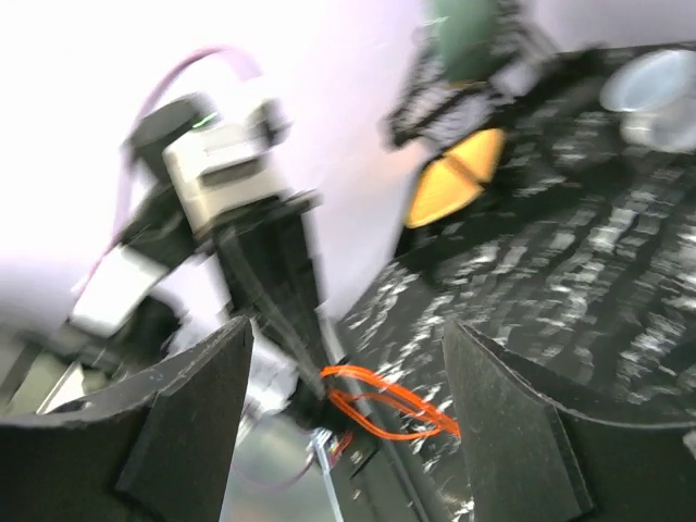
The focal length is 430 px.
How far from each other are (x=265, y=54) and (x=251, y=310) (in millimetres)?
637

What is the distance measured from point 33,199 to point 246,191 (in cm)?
71.3

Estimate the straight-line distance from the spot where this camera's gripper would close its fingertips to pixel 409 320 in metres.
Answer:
0.64

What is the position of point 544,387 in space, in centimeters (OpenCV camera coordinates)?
(3.7, 2.3, 8.1)

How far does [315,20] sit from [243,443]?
0.92 meters

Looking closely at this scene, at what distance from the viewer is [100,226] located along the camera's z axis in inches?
32.03

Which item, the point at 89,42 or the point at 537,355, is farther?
the point at 89,42

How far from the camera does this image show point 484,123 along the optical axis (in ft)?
2.70

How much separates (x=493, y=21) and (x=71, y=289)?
0.88 m

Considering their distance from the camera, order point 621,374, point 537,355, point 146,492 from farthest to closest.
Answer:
point 537,355, point 621,374, point 146,492

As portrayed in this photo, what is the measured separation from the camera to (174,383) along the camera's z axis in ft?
0.28

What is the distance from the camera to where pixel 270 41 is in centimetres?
76.4

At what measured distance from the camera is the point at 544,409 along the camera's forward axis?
7.1cm

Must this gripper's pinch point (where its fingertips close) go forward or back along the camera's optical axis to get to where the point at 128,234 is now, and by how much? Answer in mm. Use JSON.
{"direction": "forward", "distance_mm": 217}

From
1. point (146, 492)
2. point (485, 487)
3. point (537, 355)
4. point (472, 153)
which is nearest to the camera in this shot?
point (146, 492)

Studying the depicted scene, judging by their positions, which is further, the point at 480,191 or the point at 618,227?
the point at 480,191

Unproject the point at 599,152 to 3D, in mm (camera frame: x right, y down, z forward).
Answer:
(370, -169, 630)

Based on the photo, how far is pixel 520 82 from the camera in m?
0.89

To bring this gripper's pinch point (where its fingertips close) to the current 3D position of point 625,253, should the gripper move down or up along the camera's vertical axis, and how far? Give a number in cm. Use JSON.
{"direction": "up", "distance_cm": 3.4}

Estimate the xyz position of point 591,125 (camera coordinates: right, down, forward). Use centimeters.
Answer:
(38.1, -22.4, 67.3)

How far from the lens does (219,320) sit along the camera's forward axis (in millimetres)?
950

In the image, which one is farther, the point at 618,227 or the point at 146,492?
the point at 618,227

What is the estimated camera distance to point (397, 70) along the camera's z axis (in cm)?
84.2

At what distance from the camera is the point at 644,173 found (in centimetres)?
55.5

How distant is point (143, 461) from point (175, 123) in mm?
267

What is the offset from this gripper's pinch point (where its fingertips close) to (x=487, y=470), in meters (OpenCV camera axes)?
(0.034, 0.029, -0.049)

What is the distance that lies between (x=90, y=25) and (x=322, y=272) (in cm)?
61.4
